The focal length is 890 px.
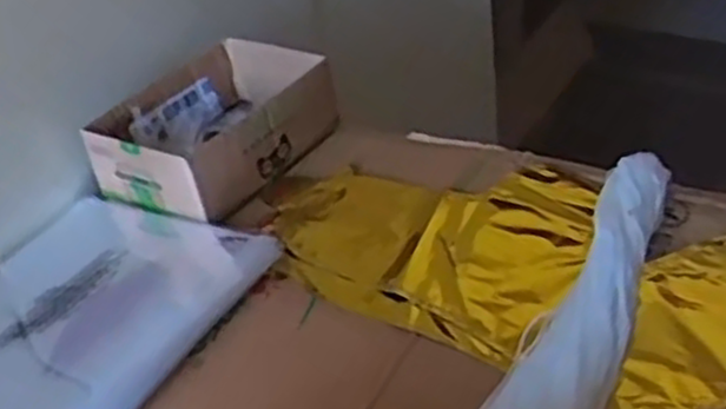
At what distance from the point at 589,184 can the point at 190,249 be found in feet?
1.117

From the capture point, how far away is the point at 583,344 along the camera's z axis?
562 mm

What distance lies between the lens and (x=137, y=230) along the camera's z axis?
80.0cm

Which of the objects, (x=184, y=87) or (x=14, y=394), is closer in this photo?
(x=14, y=394)

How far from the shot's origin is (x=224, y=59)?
2.897 ft

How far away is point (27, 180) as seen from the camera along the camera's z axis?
853 millimetres

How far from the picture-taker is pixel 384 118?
4.300 ft

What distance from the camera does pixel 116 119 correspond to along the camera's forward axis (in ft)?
2.614

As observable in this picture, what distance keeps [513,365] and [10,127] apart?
1.771ft

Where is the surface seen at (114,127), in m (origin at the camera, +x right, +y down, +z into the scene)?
(-0.216, -0.067, 0.794)

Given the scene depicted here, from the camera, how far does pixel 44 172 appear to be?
2.831 feet

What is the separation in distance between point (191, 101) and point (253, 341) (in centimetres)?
30.9

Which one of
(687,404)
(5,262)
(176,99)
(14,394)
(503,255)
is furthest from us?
(176,99)

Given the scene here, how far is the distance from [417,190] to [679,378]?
285 mm

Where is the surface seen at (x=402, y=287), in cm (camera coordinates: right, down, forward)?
(2.9, 5.9, 64.5)

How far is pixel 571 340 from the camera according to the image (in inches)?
22.30

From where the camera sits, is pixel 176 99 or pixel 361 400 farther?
pixel 176 99

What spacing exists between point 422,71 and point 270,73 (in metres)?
0.497

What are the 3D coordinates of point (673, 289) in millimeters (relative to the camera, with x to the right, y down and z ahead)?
(222, 61, 625)

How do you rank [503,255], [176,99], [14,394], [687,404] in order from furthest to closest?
[176,99] > [503,255] > [14,394] > [687,404]

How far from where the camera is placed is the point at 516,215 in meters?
0.685

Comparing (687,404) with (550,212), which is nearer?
(687,404)

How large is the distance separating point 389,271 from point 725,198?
0.943 feet
